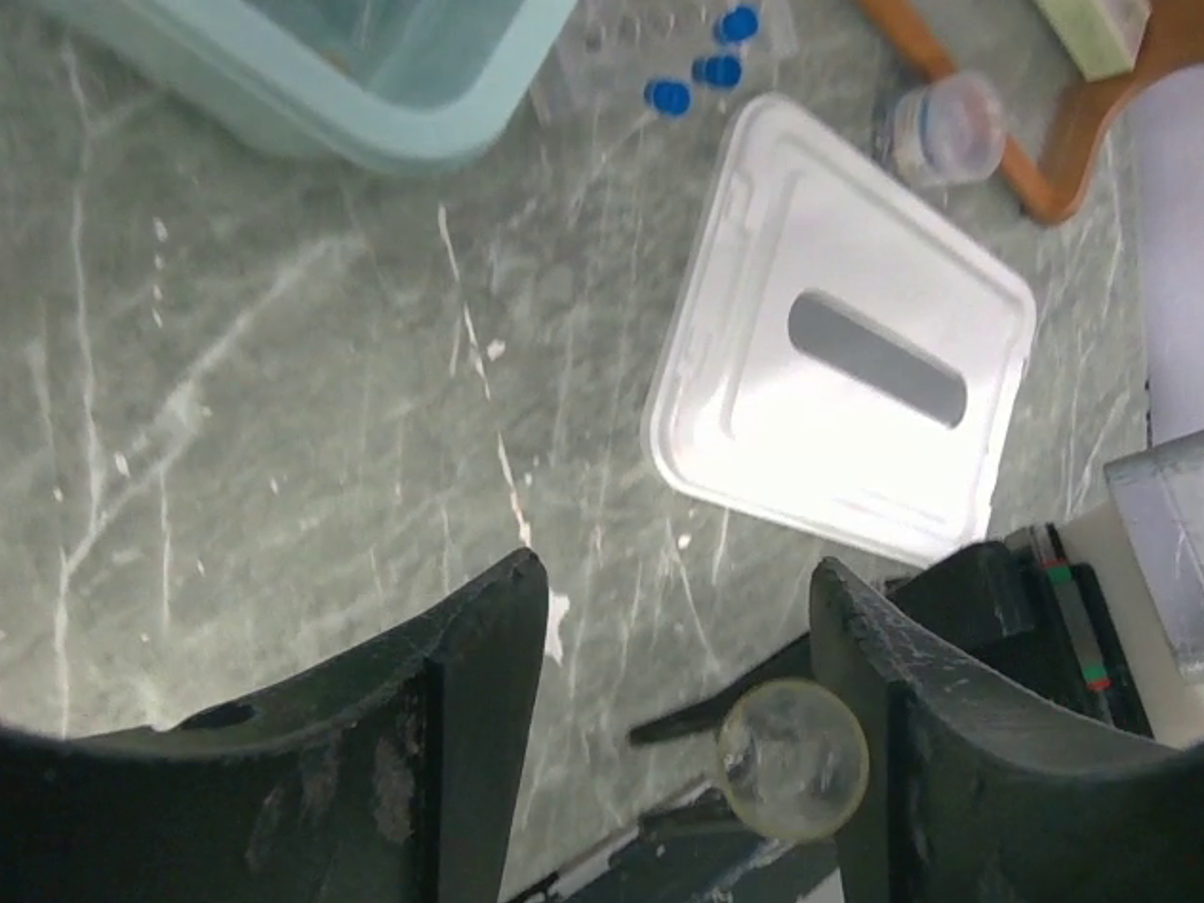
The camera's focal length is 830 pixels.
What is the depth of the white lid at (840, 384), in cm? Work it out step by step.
Physical span ≈ 21.1 cm
Endpoints: (798, 528), (900, 184)
Apparent span = sqrt((900 - 798)^2 + (528 - 184)^2) = 359 px
Depth = focal length * physical span / apparent span = 830 * 21.1 / 359 = 48.8 cm
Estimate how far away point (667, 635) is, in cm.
43.5
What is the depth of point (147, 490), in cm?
28.9
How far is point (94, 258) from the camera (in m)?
0.273
